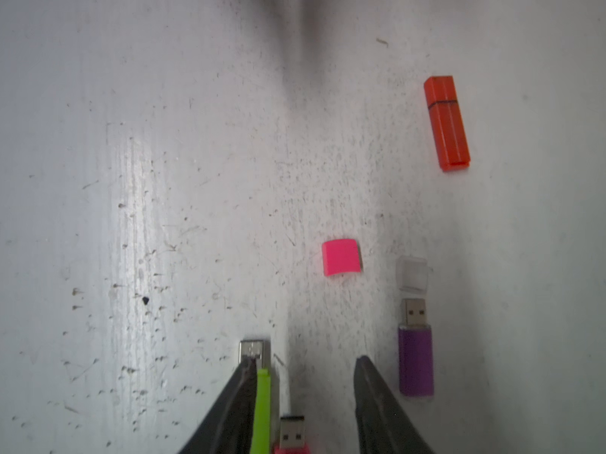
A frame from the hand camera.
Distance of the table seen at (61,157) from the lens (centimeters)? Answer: approx. 12.8 cm
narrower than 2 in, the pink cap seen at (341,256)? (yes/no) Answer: yes
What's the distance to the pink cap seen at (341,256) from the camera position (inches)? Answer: approx. 5.3 in
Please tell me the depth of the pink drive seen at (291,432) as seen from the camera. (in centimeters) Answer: approx. 12.2 cm
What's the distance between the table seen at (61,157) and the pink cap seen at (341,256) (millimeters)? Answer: approx. 148 mm
